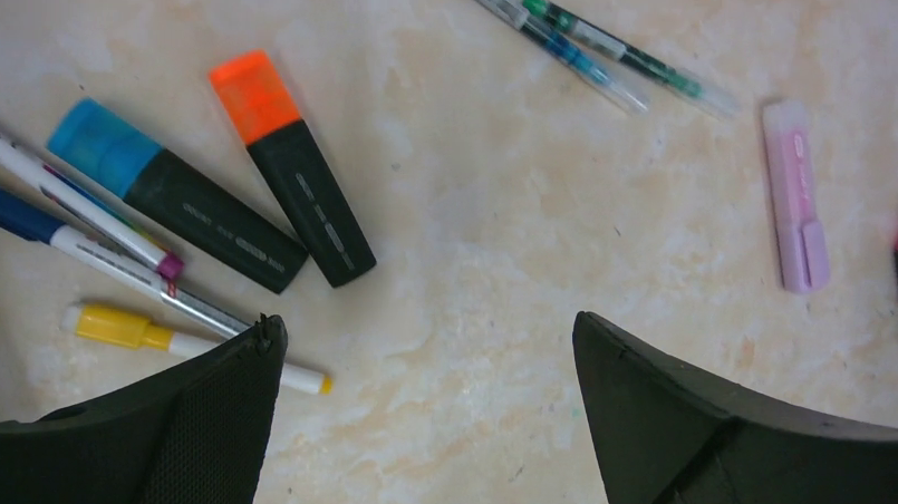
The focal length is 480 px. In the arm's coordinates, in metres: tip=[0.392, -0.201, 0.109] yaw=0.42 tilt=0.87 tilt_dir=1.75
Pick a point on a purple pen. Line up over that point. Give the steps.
Purple pen: at (801, 236)
Spot straight below the gripper: (380, 296)
Gap right in the picture ≈ 0.253 m
Gap up in the picture ≈ 0.032 m
Picture right, in the arm's axes = (cos(yaw), sin(yaw)) = (cos(0.42), sin(0.42)) = (0.913, 0.408)
Picture up, in the arm's axes = (-sin(yaw), cos(yaw)) = (-0.408, 0.913)
Move = gap right × picture right + gap up × picture up = 0.253 × (0.913, 0.408) + 0.032 × (-0.408, 0.913) = (0.218, 0.132) m
New position = tip + move = (0.392, -0.201) + (0.218, 0.132) = (0.610, -0.069) m
Distance to move = √(0.218² + 0.132²) = 0.255 m
Already lined up (within 0.02 m)? 0.255 ≥ 0.02, so no
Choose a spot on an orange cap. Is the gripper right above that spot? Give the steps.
Orange cap: at (245, 78)
Spot straight below the gripper: (380, 296)
Gap right in the picture ≈ -0.059 m
Gap up in the picture ≈ 0.093 m
Picture right, in the arm's axes = (cos(yaw), sin(yaw)) = (cos(0.42), sin(0.42)) = (0.913, 0.408)
Picture up, in the arm's axes = (-sin(yaw), cos(yaw)) = (-0.408, 0.913)
Move = gap right × picture right + gap up × picture up = -0.059 × (0.913, 0.408) + 0.093 × (-0.408, 0.913) = (-0.092, 0.061) m
New position = tip + move = (0.392, -0.201) + (-0.092, 0.061) = (0.300, -0.140) m
Distance to move = √((-0.092)² + 0.061²) = 0.110 m
Lined up (within 0.02 m)? 0.110 ≥ 0.02, so no
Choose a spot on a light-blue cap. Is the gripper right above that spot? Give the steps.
Light-blue cap: at (95, 142)
Spot straight below the gripper: (380, 296)
Gap right in the picture ≈ -0.115 m
Gap up in the picture ≈ 0.064 m
Picture right, in the arm's axes = (cos(yaw), sin(yaw)) = (cos(0.42), sin(0.42)) = (0.913, 0.408)
Picture up, in the arm's axes = (-sin(yaw), cos(yaw)) = (-0.408, 0.913)
Move = gap right × picture right + gap up × picture up = -0.115 × (0.913, 0.408) + 0.064 × (-0.408, 0.913) = (-0.131, 0.012) m
New position = tip + move = (0.392, -0.201) + (-0.131, 0.012) = (0.261, -0.189) m
Distance to move = √((-0.131)² + 0.012²) = 0.132 m
Lined up (within 0.02 m)? 0.132 ≥ 0.02, so no
